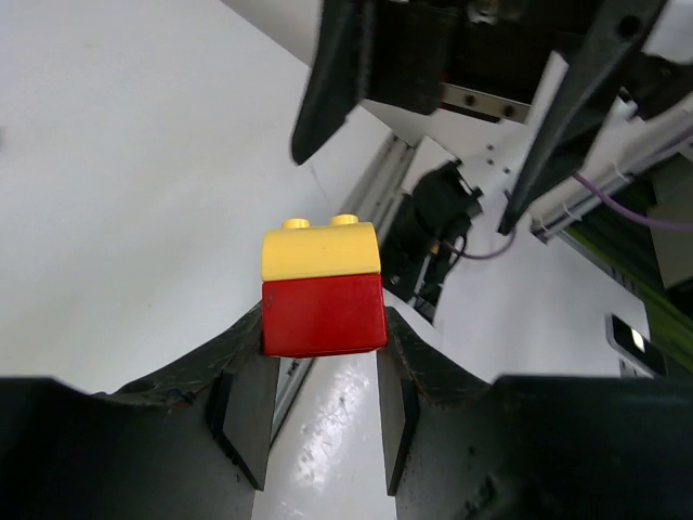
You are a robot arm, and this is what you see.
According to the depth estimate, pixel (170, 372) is 0.084 metres from the camera.
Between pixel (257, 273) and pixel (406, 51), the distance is 0.347 metres.
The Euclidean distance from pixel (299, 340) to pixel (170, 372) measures 0.034 metres.
